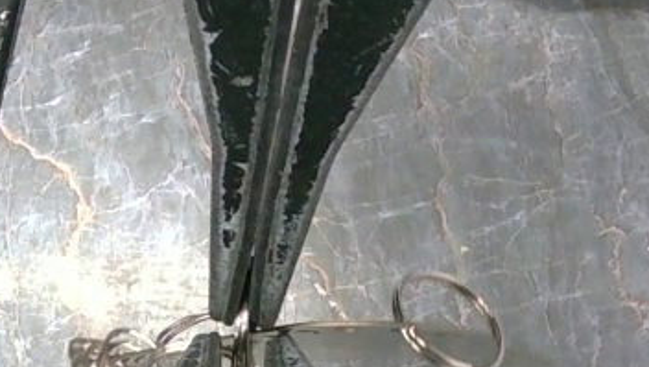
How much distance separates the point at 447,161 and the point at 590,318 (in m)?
0.086

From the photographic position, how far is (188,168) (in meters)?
0.347

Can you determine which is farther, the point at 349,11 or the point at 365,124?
the point at 365,124

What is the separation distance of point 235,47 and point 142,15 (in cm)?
28.5

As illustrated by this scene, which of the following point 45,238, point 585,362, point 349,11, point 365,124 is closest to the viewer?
point 349,11

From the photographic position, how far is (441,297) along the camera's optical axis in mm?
323

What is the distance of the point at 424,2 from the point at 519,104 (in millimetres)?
259

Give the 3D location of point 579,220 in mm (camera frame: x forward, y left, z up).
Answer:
(337, -104, -16)

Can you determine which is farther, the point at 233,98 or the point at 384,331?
the point at 384,331

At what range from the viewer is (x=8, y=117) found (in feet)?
1.172

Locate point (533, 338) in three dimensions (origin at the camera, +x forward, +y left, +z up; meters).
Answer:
(0.317, -0.081, -0.061)

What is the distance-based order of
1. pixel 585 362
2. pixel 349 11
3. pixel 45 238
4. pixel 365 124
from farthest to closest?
pixel 365 124
pixel 45 238
pixel 585 362
pixel 349 11

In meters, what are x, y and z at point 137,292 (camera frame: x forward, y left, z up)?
(0.324, 0.078, -0.045)

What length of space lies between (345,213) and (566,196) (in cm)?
9.2

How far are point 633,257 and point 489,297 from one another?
2.37 inches

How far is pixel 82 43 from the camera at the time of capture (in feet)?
1.224

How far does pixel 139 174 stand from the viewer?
0.346 metres

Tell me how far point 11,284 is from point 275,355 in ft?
0.752

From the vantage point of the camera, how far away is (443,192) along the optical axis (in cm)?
34.2

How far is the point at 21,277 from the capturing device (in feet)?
1.071

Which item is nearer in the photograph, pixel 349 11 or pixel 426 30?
pixel 349 11

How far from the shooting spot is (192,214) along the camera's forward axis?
13.31 inches

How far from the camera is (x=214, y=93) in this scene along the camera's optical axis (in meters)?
0.115
